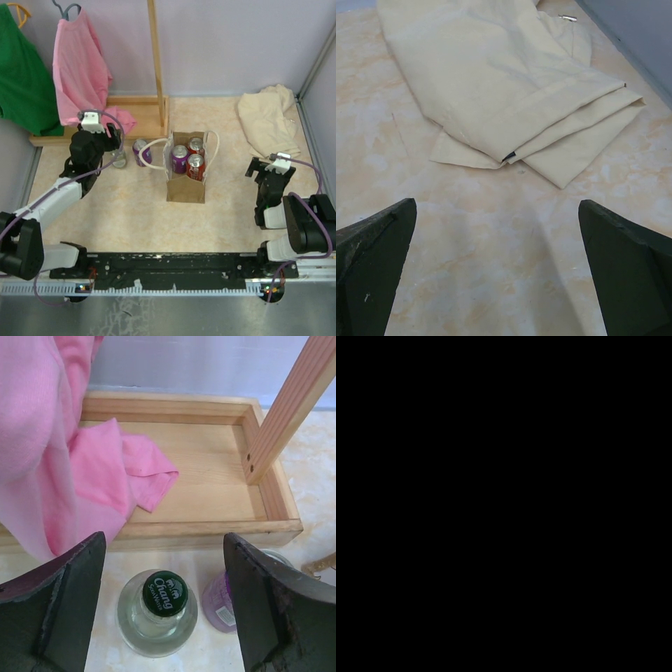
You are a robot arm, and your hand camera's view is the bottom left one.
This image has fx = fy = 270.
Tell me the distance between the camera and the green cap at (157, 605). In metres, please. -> 0.154 m.
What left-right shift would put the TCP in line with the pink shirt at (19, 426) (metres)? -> Left by 0.045 m.
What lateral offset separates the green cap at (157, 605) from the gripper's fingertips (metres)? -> Left by 0.004 m.
